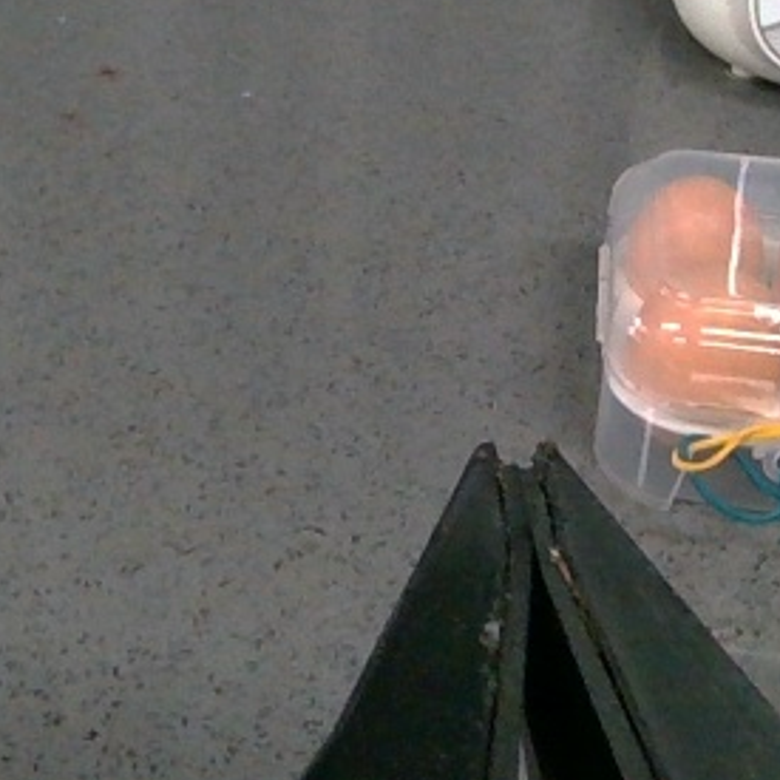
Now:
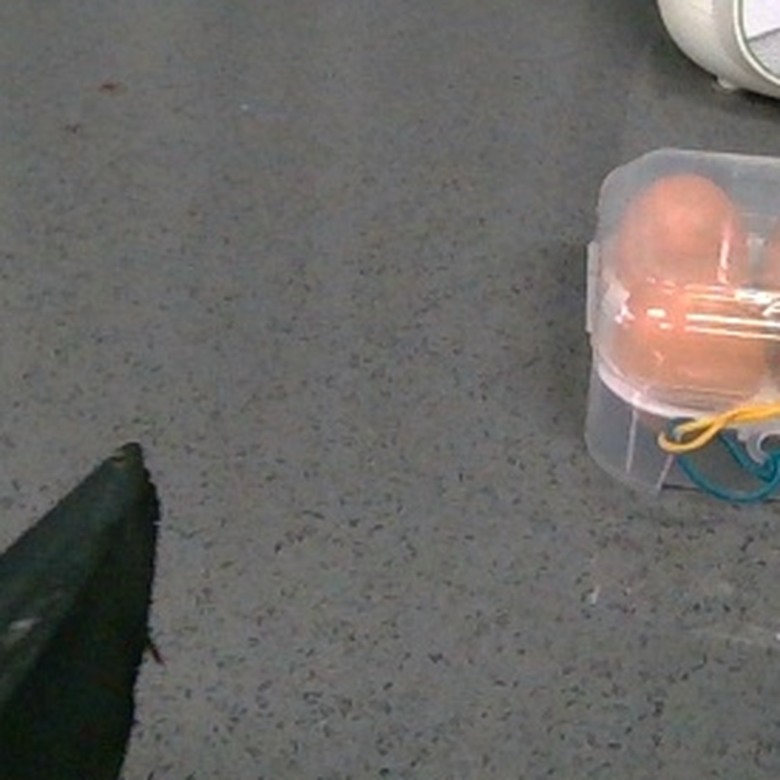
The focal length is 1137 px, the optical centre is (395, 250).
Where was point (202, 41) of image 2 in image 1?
[203, 24]
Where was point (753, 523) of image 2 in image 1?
[767, 540]
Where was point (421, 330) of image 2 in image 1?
[425, 333]
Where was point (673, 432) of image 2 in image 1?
[686, 450]
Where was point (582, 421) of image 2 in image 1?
[592, 432]
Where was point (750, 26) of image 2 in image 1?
[766, 15]
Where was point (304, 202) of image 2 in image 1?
[306, 196]
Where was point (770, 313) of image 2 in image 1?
out of view
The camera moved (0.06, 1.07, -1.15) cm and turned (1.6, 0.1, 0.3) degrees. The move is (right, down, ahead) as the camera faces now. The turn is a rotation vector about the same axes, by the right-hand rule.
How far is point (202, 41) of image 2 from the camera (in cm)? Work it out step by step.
Match in image 1: (203, 24)
Lens distortion: small
With the camera's turn undone = (203, 24) rotated by (-1.6, -0.1, -0.3) degrees = (201, 58)
Shift in y = 58 - 41 = 17 px
Pixels from centre = 58 - 250 = -192 px
Depth = (focal length * move down - pixels from centre * move ahead) / shift = (1137 * 1.07 - (-192) * (-1.15)) / 17 = (1216.59 - 220.8) / 17 = 995.79 / 17 = 58.6 cm
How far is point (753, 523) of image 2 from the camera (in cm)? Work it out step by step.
Match in image 1: (767, 540)
Lens distortion: small
With the camera's turn undone = (767, 540) rotated by (-1.6, -0.1, -0.3) degrees = (769, 572)
Shift in y = 572 - 523 = 49 px
Pixels from centre = 572 - 250 = 322 px
Depth = (focal length * move down - pixels from centre * move ahead) / shift = (1137 * 1.07 - 322 * (-1.15)) / 49 = (1216.59 - (-370.3)) / 49 = 1586.89 / 49 = 32.4 cm
